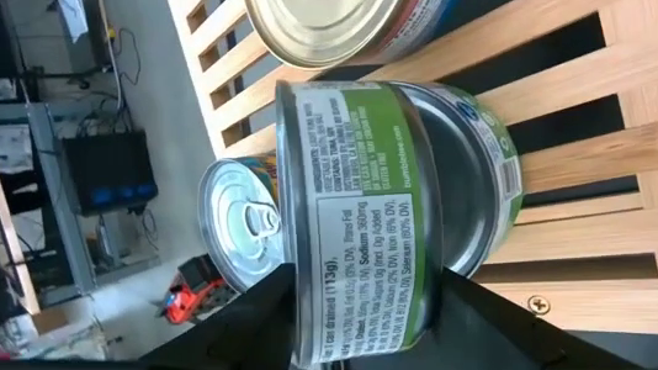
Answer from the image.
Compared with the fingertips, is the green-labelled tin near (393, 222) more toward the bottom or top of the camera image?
The green-labelled tin near (393, 222) is nearer the top of the camera image than the fingertips.
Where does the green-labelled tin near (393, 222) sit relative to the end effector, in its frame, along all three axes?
The three-part move needed to put the fingertips on the green-labelled tin is 5 millimetres right, 22 millimetres up and 10 millimetres back.
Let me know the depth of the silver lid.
The silver lid has a depth from the camera of 231 millimetres.
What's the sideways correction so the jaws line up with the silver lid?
The lateral offset of the silver lid from the gripper fingertips is 59 millimetres left.
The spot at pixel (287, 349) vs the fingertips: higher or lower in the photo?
In the photo, the spot at pixel (287, 349) appears lower than the fingertips.
